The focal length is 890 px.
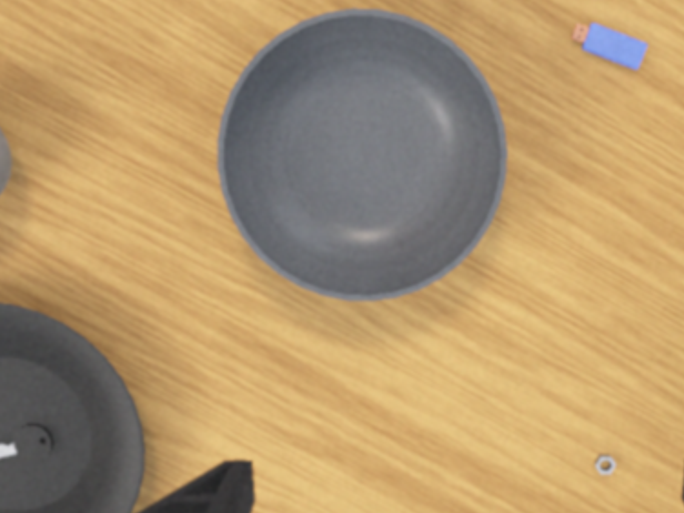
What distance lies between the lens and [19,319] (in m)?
0.472

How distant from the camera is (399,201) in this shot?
463 mm

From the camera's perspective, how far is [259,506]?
0.502m

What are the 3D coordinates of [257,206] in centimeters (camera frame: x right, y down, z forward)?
(-4.2, -2.5, 45.1)

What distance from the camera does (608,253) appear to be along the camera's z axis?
0.464 m

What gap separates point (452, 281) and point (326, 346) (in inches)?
3.03

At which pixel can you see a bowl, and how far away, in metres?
(362, 155), 0.461 metres

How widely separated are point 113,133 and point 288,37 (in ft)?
0.374

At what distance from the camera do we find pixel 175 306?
1.592ft

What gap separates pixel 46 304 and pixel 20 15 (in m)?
0.150

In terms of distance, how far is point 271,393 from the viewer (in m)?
0.490

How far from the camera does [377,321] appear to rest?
18.86 inches

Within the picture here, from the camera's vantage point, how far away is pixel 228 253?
0.478 metres

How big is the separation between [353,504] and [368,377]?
0.075m

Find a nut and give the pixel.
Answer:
(601,459)

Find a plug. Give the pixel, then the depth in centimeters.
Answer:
[610,44], 44.2 centimeters

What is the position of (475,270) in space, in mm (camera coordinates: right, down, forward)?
(71, 7, 471)
